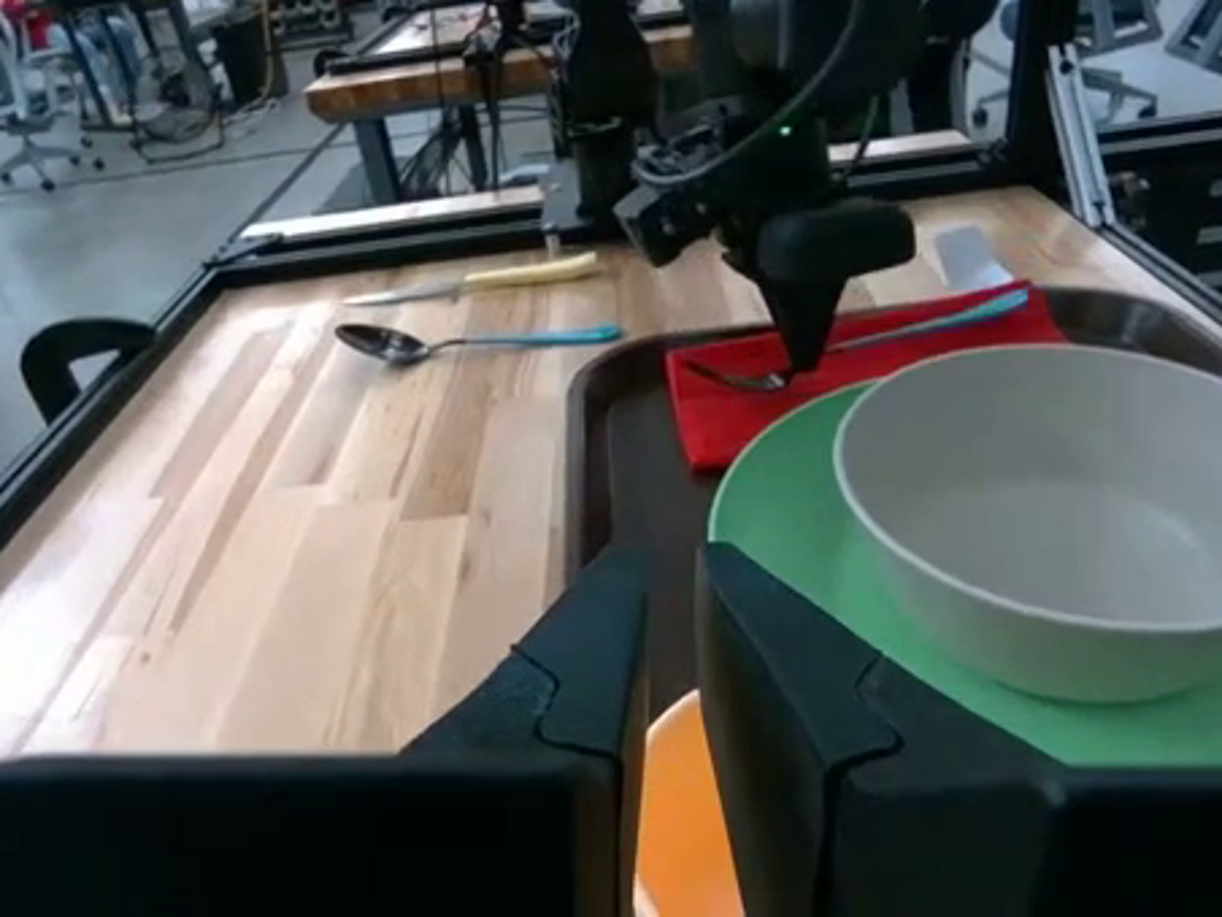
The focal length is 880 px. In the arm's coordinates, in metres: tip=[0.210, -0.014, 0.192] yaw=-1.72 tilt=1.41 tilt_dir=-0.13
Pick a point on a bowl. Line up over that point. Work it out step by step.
Bowl: at (1115, 515)
Where the gripper would land: below the picture
Offset right in the picture ≈ 0.190 m
Offset up in the picture ≈ 0.228 m
Picture right, in the arm's axes = (cos(yaw), sin(yaw)) = (cos(-1.72), sin(-1.72)) = (-0.149, -0.989)
Picture up, in the arm's axes = (-sin(yaw), cos(yaw)) = (0.989, -0.149)
Move = offset right * picture right + offset up * picture up = 0.190 * (-0.149, -0.989) + 0.228 * (0.989, -0.149) = (0.197, -0.222) m
Goal = tip + move = (0.210, -0.014) + (0.197, -0.222) = (0.407, -0.236) m
Distance to move = sqrt(0.197^2 + (-0.222)^2) = 0.297 m
Lined up to begin with (within 0.02 m)? 0.297 >= 0.02, so no
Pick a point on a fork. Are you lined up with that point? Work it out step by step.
Fork: at (761, 385)
Where the gripper would land: below the picture
Offset right in the picture ≈ 0.061 m
Offset up in the picture ≈ 0.385 m
Picture right, in the arm's axes = (cos(yaw), sin(yaw)) = (cos(-1.72), sin(-1.72)) = (-0.149, -0.989)
Picture up, in the arm's axes = (-sin(yaw), cos(yaw)) = (0.989, -0.149)
Move = offset right * picture right + offset up * picture up = 0.061 * (-0.149, -0.989) + 0.385 * (0.989, -0.149) = (0.372, -0.118) m
Goal = tip + move = (0.210, -0.014) + (0.372, -0.118) = (0.582, -0.132) m
Distance to move = sqrt(0.372^2 + (-0.118)^2) = 0.390 m
Lined up (within 0.02 m)? 0.390 >= 0.02, so no
